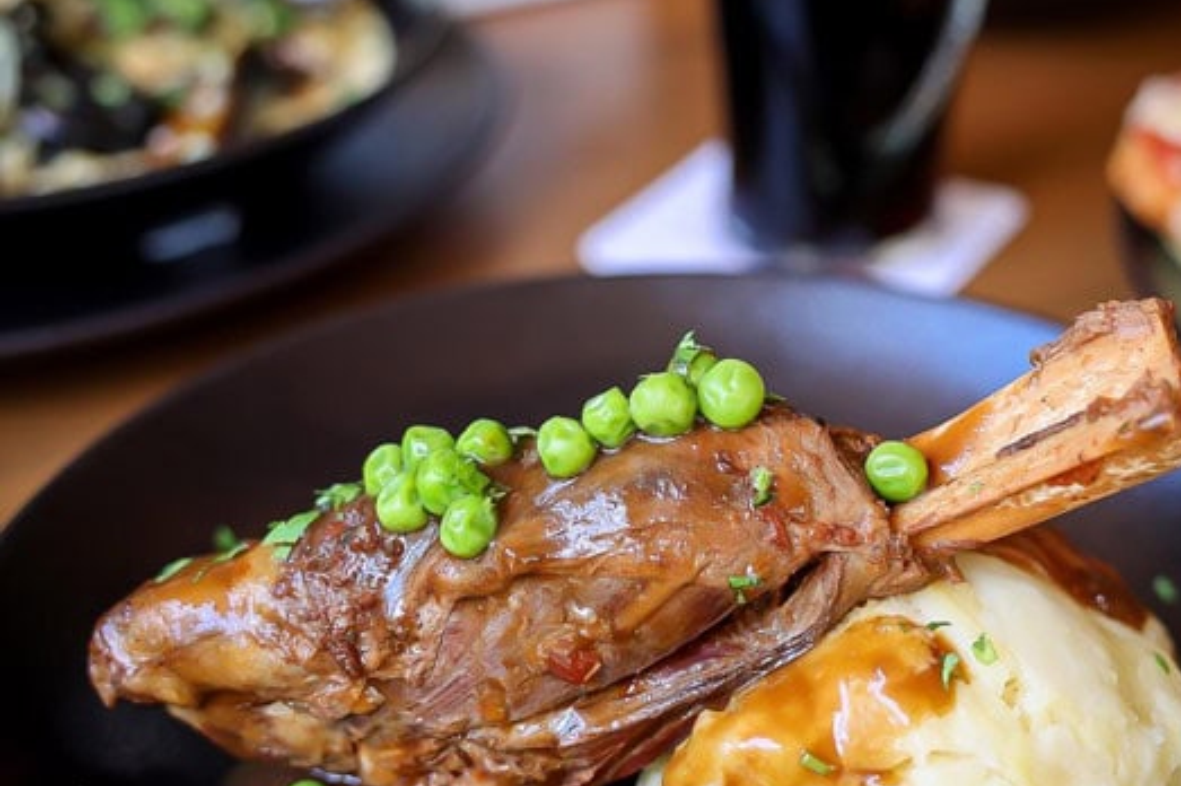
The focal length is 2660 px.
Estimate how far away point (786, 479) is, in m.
0.48
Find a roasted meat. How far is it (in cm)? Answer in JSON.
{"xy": [624, 581], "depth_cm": 48.1}
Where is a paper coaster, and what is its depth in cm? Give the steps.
Pixel: (714, 247)
Edges: (588, 229), (1012, 233)
Size in the image = sqrt((1012 - 588)**2 + (233 - 229)**2) = 424 px
Actual size ~ 11.1 cm
Depth = focal length * actual size / size in the image = 2660 * 11.1 / 424 = 69.6 cm
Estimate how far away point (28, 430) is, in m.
0.60
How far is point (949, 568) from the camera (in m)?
0.49
